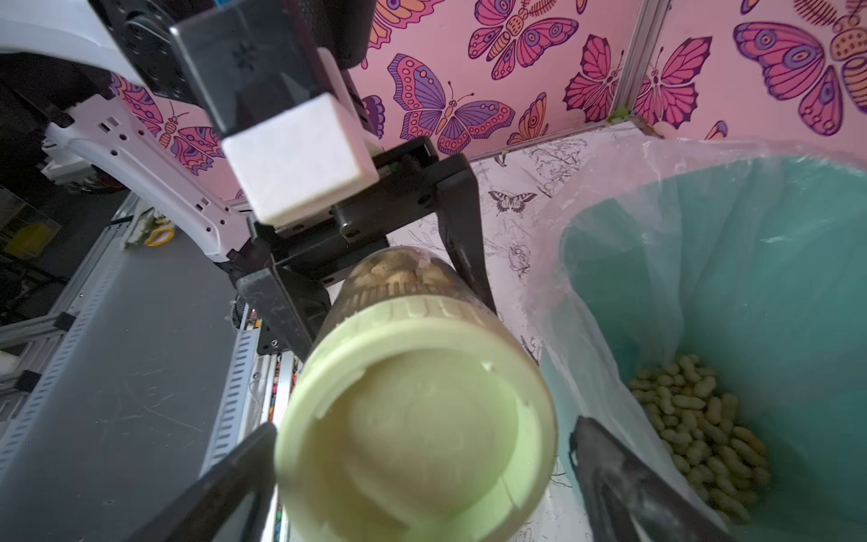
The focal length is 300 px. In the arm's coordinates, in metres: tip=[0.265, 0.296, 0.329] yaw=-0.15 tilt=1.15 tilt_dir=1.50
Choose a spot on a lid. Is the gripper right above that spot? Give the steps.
Lid: pixel (413, 436)
Where the gripper would land: (427, 439)
Offset right in the image: about -0.002 m
Offset up in the image: about -0.001 m
Image right, in the arm's axes = (cos(yaw), sin(yaw)) = (cos(-0.15), sin(-0.15)) = (0.989, -0.149)
Image up, in the arm's axes = (-sin(yaw), cos(yaw)) = (0.149, 0.989)
Move = offset right * image right + offset up * image up = -0.002 * (0.989, -0.149) + (-0.001) * (0.149, 0.989) = (-0.002, -0.001) m
New position = tip + move = (0.265, 0.296) + (-0.002, -0.001) = (0.263, 0.295) m
Length of the move = sqrt((-0.002)^2 + (-0.001)^2) = 0.002 m
Lined up (within 0.02 m)? 0.002 < 0.02, so yes
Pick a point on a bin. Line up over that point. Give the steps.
Bin: pixel (751, 243)
Where the gripper would land: (427, 439)
Offset right in the image: about 0.240 m
Offset up in the image: about 0.145 m
Image right, in the arm's axes = (cos(yaw), sin(yaw)) = (cos(-0.15), sin(-0.15)) = (0.989, -0.149)
Image up, in the arm's axes = (-sin(yaw), cos(yaw)) = (0.149, 0.989)
Move = offset right * image right + offset up * image up = 0.240 * (0.989, -0.149) + 0.145 * (0.149, 0.989) = (0.259, 0.108) m
New position = tip + move = (0.265, 0.296) + (0.259, 0.108) = (0.524, 0.404) m
Length of the move = sqrt(0.259^2 + 0.108^2) = 0.281 m
Lined up before moving (within 0.02 m)? 0.281 >= 0.02, so no
